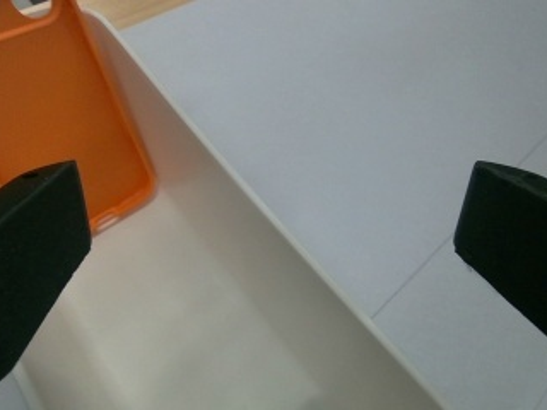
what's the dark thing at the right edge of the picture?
one of the gripper's fingers
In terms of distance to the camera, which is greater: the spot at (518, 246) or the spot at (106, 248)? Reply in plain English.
The spot at (106, 248) sits farther back.
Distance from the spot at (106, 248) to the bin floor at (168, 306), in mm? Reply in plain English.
Looks like 51 mm.
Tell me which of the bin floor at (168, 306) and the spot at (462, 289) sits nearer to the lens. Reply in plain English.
Should be the bin floor at (168, 306).
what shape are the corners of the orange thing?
its corners are rounded.
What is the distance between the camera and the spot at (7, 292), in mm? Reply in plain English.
I'd estimate 60 mm.
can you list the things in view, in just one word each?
case, bin, table, gripper
